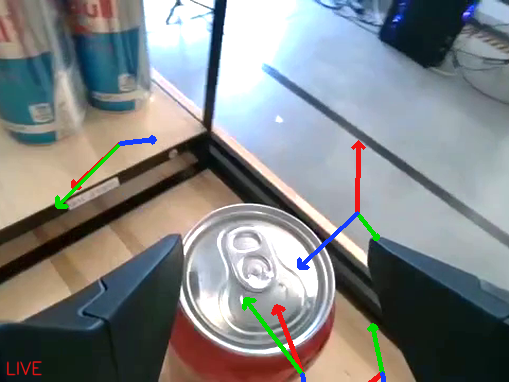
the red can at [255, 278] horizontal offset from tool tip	left 0.9 cm
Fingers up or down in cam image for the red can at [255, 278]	down
